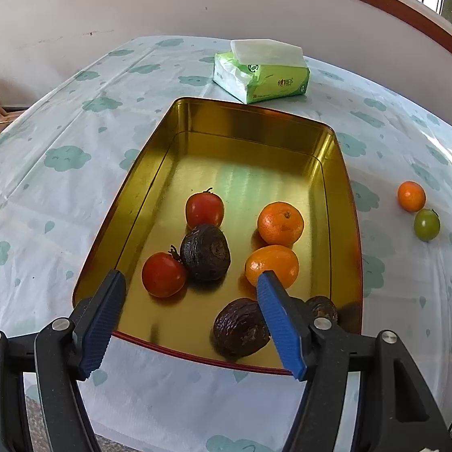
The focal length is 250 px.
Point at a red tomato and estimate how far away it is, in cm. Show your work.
Pixel: (204, 208)
Edge pixels: (185, 209), (223, 207)
Size in pixels = sqrt((223 - 185)^2 + (209 - 207)^2) = 38 px
Physical size ≈ 3.0 cm
Depth = focal length * physical size / size in pixels = 250 * 3.0 / 38 = 19.7 cm
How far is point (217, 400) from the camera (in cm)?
13.2
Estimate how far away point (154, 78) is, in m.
0.391
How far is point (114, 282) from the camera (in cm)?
10.4
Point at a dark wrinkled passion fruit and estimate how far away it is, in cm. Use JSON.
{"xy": [240, 332], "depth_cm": 13.6}
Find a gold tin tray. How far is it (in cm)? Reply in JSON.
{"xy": [258, 157], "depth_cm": 26.6}
